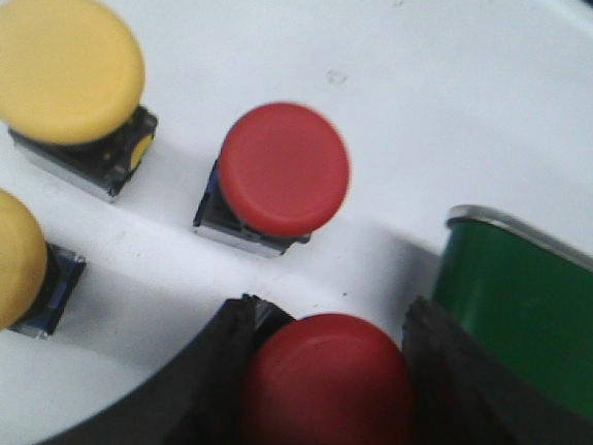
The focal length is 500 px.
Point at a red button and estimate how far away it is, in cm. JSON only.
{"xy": [283, 172], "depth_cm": 14.3}
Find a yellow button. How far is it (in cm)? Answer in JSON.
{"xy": [72, 66], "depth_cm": 12.8}
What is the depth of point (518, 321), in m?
0.165
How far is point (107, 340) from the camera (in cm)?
18.9
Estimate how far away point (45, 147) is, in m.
0.159
